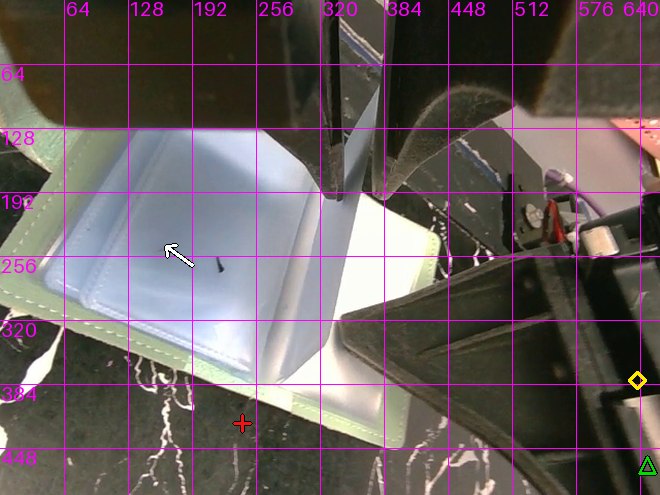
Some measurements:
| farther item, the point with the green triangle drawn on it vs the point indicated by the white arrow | the point indicated by the white arrow |
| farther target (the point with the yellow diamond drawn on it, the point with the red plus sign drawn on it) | the point with the red plus sign drawn on it |
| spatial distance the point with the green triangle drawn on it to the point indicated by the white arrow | 14.5cm |
